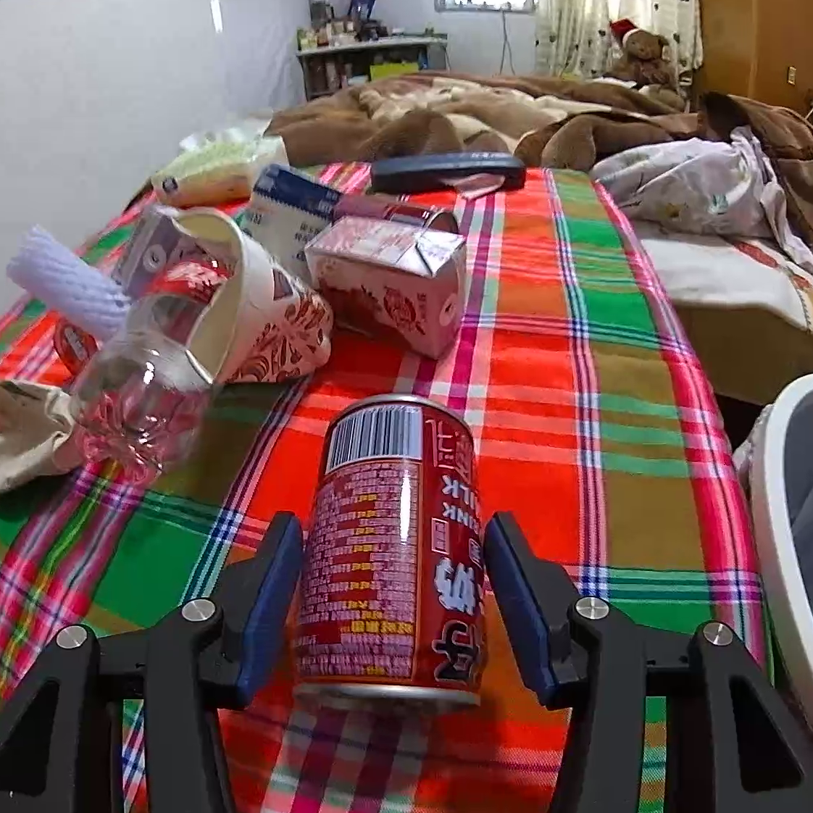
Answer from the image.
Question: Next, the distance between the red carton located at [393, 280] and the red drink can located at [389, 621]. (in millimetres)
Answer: 146

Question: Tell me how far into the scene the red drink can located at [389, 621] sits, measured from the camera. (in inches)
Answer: 3.4

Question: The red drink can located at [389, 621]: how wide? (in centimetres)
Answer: 4.2

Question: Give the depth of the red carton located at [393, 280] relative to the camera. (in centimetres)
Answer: 19.1

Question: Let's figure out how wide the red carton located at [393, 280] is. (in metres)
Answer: 0.078

